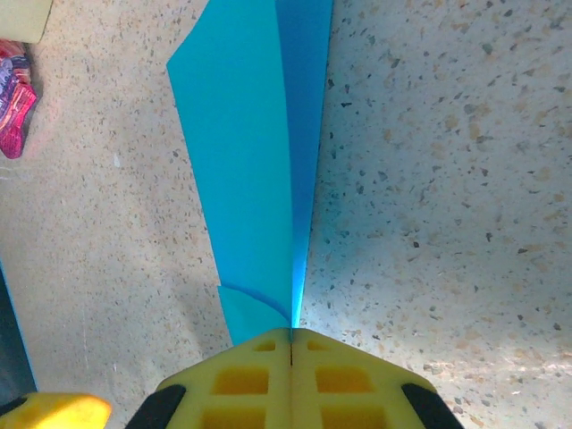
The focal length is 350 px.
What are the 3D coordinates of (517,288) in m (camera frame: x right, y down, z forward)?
(0.066, 0.020, 0.100)

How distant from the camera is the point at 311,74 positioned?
4.96 inches

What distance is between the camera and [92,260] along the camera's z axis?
0.30 meters

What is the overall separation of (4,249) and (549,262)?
2.112 ft

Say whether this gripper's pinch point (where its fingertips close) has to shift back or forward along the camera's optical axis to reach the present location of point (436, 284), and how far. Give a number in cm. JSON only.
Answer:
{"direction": "forward", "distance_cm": 2.2}

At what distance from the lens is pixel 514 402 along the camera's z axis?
4.15 inches

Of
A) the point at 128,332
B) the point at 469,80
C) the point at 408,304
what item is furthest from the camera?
the point at 128,332

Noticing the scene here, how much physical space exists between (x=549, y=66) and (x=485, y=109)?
1.6 cm

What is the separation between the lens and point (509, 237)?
9.9 cm

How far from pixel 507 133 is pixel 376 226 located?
0.160 feet

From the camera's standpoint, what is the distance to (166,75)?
18.9cm

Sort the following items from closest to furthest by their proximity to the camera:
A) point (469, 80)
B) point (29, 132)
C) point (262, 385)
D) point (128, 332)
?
point (262, 385) → point (469, 80) → point (128, 332) → point (29, 132)

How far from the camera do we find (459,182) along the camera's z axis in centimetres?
10.5

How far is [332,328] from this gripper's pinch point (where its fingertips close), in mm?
56

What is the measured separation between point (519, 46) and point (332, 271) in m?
0.09

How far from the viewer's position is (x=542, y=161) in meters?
0.09

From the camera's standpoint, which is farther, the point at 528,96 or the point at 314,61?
the point at 314,61

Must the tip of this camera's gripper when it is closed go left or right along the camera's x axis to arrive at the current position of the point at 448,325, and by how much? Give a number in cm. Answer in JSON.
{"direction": "right", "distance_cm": 5.2}

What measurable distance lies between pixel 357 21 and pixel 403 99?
0.104 feet

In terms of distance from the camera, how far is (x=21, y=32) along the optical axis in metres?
0.28

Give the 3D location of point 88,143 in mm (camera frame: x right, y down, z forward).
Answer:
(-152, -57, 267)

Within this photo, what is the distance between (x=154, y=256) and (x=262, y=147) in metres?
0.13

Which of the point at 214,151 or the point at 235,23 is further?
the point at 214,151

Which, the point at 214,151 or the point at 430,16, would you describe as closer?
the point at 430,16

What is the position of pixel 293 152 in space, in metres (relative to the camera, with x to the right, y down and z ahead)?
(0.002, -0.025, 0.133)

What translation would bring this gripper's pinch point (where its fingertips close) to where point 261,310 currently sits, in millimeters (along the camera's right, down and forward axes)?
(-14, 9, 71)

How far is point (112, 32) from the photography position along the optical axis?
0.714 ft
